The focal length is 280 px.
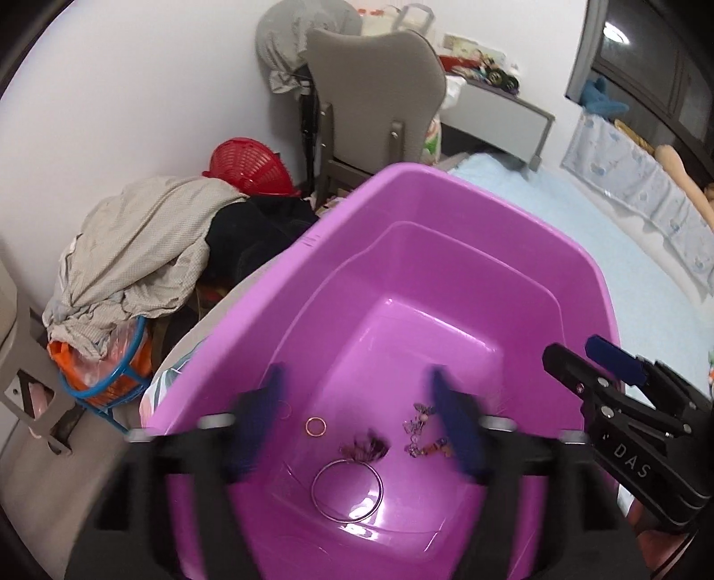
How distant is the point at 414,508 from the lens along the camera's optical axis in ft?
0.71

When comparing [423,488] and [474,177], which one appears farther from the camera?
[474,177]

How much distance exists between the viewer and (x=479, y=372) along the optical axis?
320mm

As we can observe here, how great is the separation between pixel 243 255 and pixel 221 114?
701 millimetres

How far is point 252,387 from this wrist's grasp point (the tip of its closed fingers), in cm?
6.5

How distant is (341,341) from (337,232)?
5.90 inches

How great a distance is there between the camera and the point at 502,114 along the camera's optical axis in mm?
640

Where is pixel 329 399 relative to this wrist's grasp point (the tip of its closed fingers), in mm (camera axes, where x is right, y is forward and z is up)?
(-31, 151, -74)

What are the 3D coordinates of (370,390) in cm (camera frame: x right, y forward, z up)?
(1.4, 29.3, -10.2)

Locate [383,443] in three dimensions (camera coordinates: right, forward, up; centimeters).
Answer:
(2.7, 25.8, -15.1)

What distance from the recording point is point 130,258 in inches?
20.23

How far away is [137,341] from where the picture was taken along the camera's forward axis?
0.49 meters

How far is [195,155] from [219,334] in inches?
40.60

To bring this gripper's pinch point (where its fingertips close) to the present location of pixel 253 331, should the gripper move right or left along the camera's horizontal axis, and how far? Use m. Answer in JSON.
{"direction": "left", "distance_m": 0.051}

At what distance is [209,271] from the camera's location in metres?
0.63

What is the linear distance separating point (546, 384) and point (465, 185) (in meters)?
0.22

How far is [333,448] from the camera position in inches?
9.81

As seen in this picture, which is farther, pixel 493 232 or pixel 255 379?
pixel 493 232

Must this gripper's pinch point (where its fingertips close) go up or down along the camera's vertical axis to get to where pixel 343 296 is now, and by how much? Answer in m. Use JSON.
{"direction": "up", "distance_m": 0.036}

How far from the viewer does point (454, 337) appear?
0.35 metres

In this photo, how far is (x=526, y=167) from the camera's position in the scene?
0.84 meters

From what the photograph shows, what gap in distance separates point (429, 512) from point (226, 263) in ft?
1.94

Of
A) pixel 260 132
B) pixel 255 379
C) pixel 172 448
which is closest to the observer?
pixel 172 448

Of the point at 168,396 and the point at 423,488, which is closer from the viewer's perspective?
the point at 168,396

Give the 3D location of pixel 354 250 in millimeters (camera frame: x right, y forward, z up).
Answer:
(-2, 222, 39)

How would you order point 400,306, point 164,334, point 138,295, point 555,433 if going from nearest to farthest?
point 555,433 → point 400,306 → point 138,295 → point 164,334

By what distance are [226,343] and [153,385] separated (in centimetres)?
24.5
